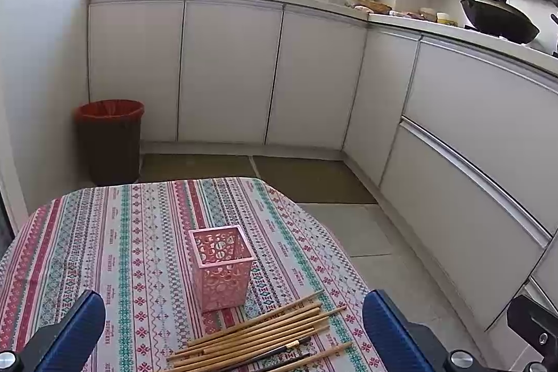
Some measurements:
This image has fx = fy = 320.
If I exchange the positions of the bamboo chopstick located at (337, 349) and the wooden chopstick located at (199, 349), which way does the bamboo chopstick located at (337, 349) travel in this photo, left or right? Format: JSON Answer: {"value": "left"}
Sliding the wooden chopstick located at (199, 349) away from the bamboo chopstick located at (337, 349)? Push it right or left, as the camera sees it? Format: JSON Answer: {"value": "left"}
